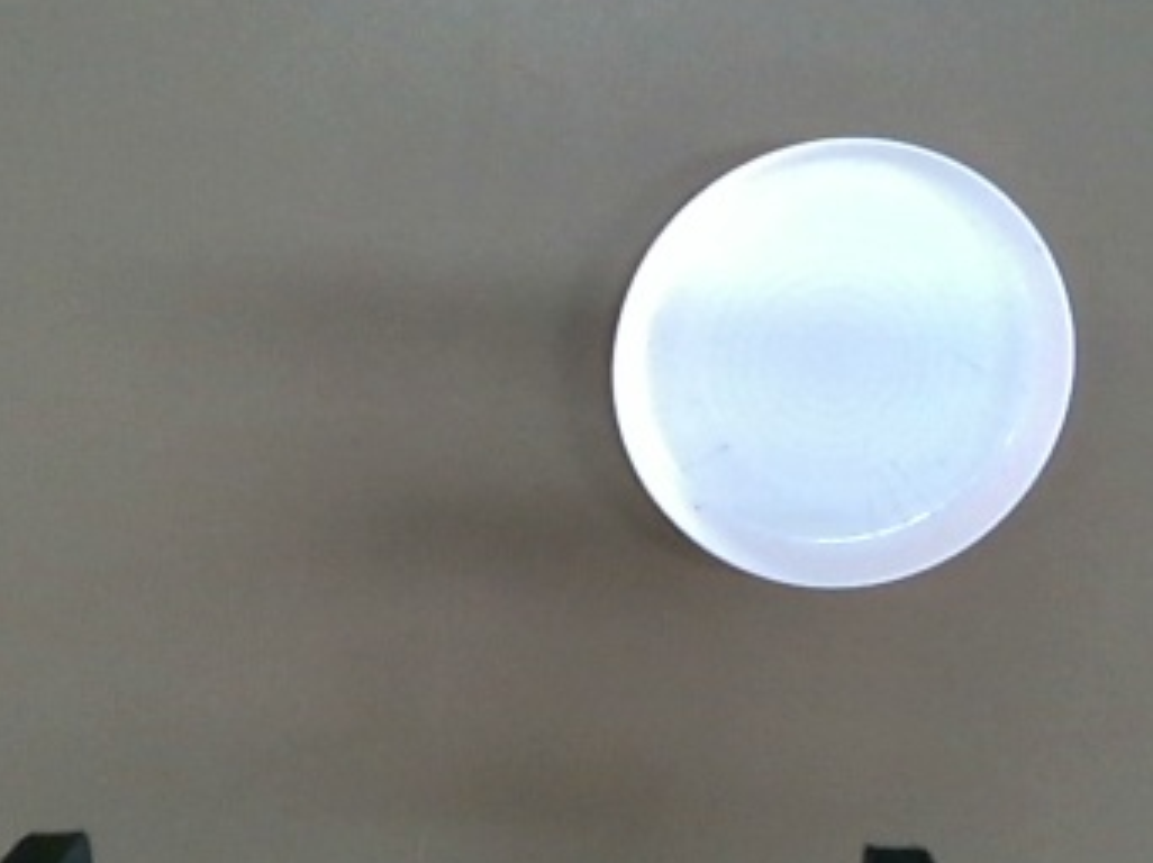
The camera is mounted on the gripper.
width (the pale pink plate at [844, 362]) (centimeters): 18.5
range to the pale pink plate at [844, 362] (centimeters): 53.5
